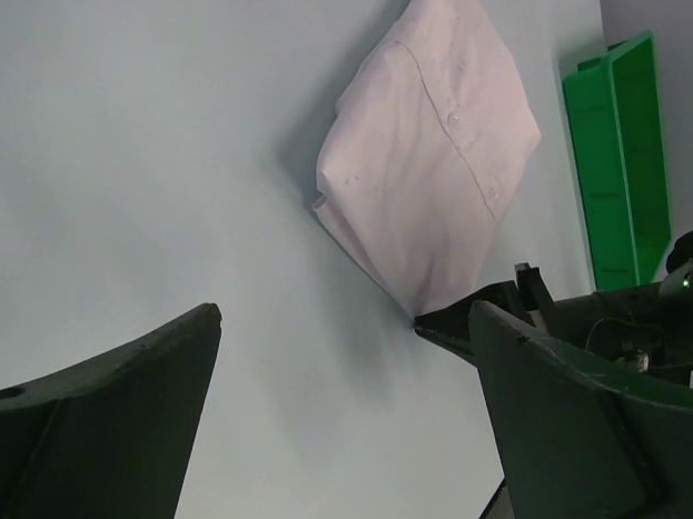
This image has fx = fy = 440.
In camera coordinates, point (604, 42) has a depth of 72.1 cm.
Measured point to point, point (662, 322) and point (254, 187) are 26.1 cm apart.
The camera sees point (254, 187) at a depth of 26.4 cm.
